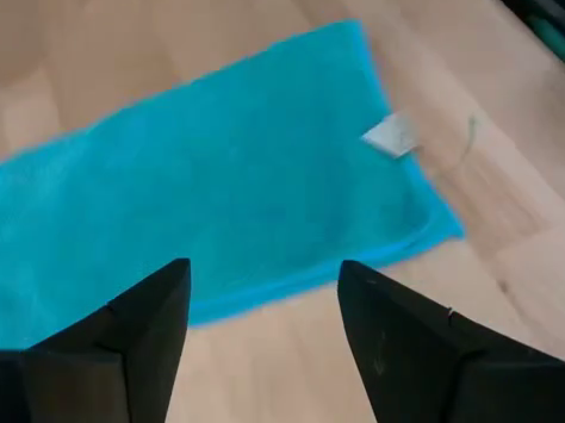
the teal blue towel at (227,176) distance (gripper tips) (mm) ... 118
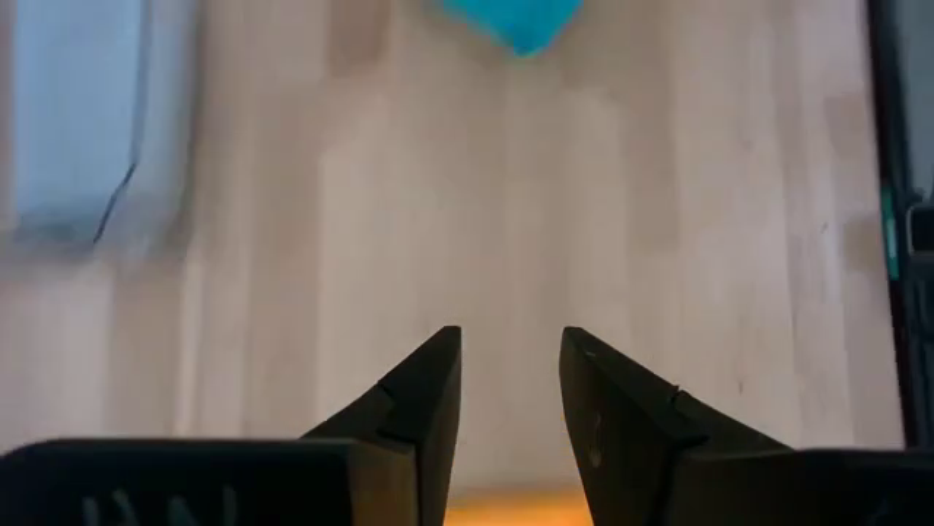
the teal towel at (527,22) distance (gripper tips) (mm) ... 316
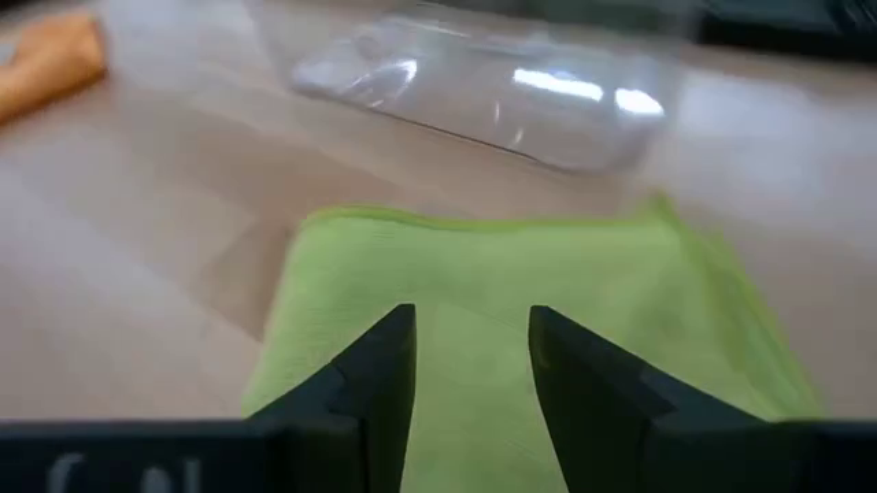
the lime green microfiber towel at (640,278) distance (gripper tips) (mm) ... 84
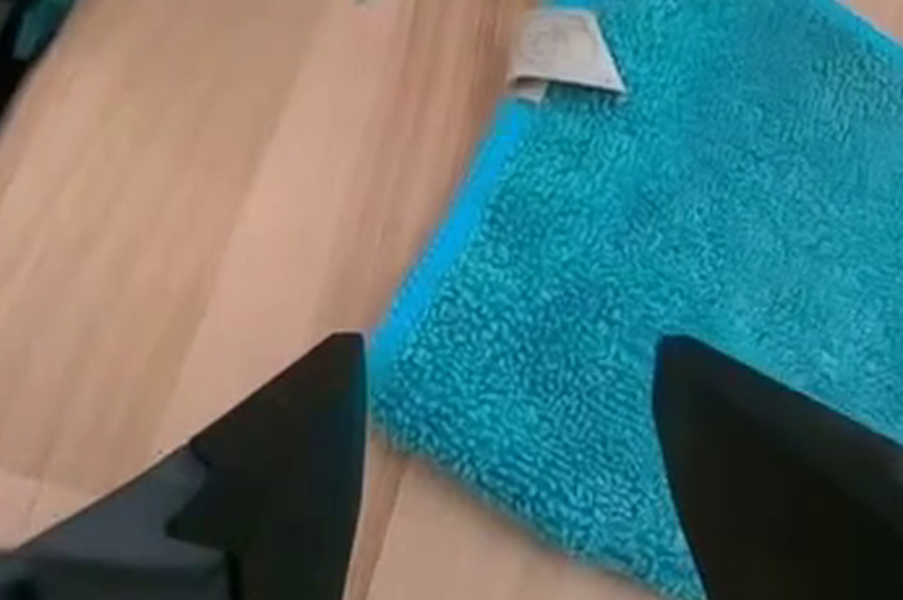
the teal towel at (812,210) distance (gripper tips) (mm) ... 110
